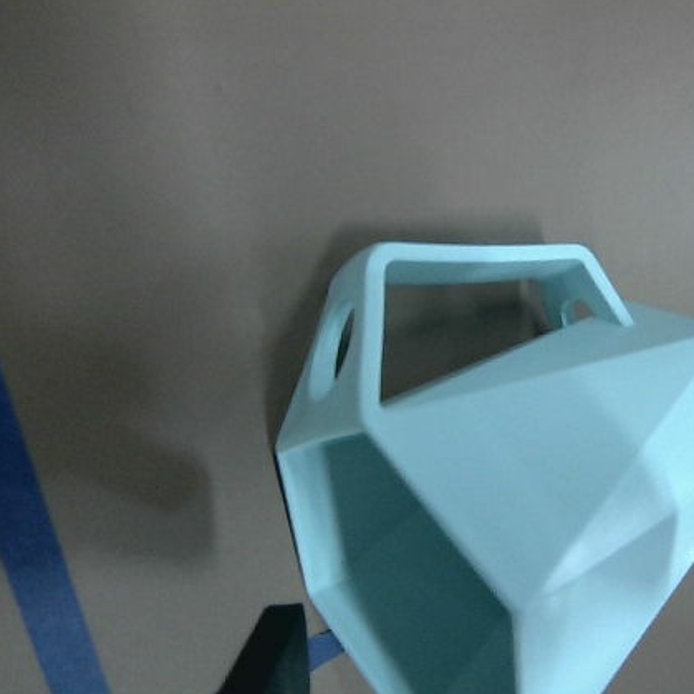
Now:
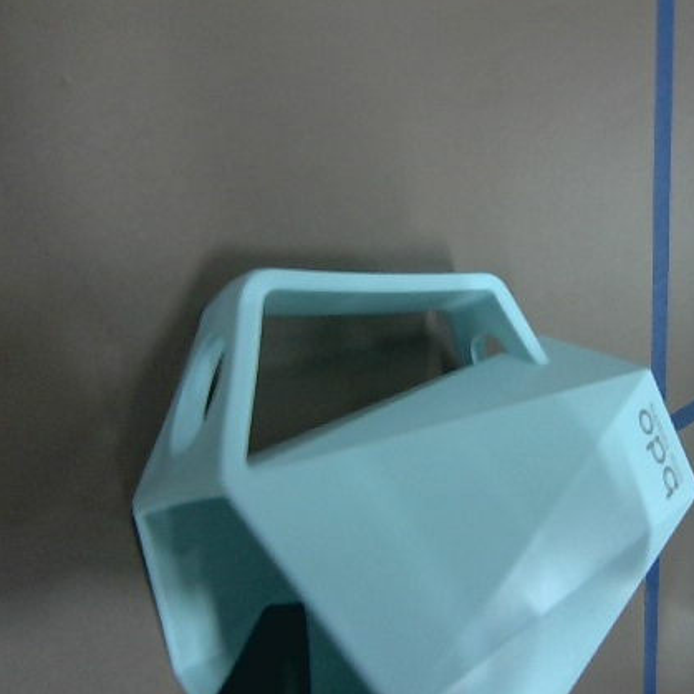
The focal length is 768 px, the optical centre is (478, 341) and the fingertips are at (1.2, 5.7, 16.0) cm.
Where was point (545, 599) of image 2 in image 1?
[635, 528]
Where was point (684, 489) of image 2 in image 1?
out of view
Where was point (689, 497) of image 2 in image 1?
out of view
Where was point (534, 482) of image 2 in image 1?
[624, 426]
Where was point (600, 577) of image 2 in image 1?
[682, 513]
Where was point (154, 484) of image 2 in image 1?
[296, 428]
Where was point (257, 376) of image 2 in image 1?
[383, 334]
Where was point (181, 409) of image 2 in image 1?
[315, 365]
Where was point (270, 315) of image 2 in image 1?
[390, 283]
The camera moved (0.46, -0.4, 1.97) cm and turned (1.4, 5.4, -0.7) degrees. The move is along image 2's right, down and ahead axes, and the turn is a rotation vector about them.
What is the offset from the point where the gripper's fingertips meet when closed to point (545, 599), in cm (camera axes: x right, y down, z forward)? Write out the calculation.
Match in image 1: (635, 528)
Lens distortion: small
Without the rotation = (635, 528) rotated by (-1.4, -5.4, 0.7) degrees = (559, 547)
Parallax in y = 547 - 599 = -52 px
Pixels from centre = 547 - 341 = 206 px
Depth = (focal length * move down - pixels from centre * move ahead) / parallax = (768 * (-0.4) - 206 * 1.97) / (-52) = (-307.2 - 405.82) / (-52) = -713.02 / (-52) = 13.7 cm
Right of the camera = (x - centre x) * depth / focal length = (545 - 478) * 13.7 / 768 = 1.2 cm
Down from the camera = (y - centre y) * depth / focal length = (599 - 341) * 13.7 / 768 = 4.6 cm
From the fingertips = (right, down, depth) - fingertips = (1.2, 4.6, 13.7) - (1.2, 5.7, 16.0) = (0.0, -1.1, -2.3) cm
Between the fingers? maybe
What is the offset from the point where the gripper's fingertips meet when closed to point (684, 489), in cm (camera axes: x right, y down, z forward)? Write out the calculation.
Match in image 1: out of view, so can't triangulate
Estimated depth ~ 18.3 cm
Right of the camera = (x - centre x) * depth / focal length = (684 - 478) * 18.3 / 768 = 4.9 cm
Down from the camera = (y - centre y) * depth / focal length = (489 - 341) * 18.3 / 768 = 3.5 cm
From the fingertips = (right, down, depth) - fingertips = (4.9, 3.5, 18.3) - (1.2, 5.7, 16.0) = (3.7, -2.2, 2.3) cm
Between the fingers? no
